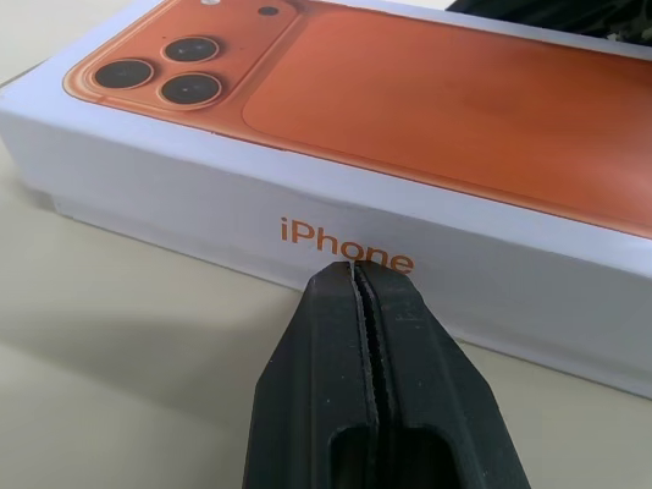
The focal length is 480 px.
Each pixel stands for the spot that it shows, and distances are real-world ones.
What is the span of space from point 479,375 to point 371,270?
0.104 ft

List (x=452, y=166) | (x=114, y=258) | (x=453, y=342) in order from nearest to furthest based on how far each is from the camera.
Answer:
(x=453, y=342), (x=452, y=166), (x=114, y=258)

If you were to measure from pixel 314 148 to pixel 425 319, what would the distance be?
0.044 meters

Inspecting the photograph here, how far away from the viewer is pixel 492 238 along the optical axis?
0.283 ft

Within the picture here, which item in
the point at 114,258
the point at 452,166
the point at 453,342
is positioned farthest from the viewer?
the point at 114,258

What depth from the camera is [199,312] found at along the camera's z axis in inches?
4.70

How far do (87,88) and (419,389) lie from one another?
0.102m

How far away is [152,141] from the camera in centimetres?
10.0

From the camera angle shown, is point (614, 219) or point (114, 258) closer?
point (614, 219)

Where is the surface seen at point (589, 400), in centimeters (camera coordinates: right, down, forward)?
(5.9, 3.5, 10.9)

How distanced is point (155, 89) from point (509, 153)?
8.2 cm

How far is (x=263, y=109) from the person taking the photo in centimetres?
10.8

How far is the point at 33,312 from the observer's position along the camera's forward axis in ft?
0.383

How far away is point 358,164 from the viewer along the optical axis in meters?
0.097

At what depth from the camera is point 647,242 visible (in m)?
0.087

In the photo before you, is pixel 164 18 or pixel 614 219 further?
pixel 164 18

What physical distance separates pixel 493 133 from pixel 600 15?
7.8 centimetres

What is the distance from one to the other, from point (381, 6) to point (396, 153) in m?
0.073

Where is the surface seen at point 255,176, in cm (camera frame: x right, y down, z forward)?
(-1.4, -1.3, 9.4)

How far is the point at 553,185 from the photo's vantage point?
96 mm

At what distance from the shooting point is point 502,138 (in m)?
0.105

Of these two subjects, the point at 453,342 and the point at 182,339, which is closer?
the point at 453,342

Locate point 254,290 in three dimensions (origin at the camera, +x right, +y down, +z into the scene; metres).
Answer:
(-0.019, 0.012, 0.125)
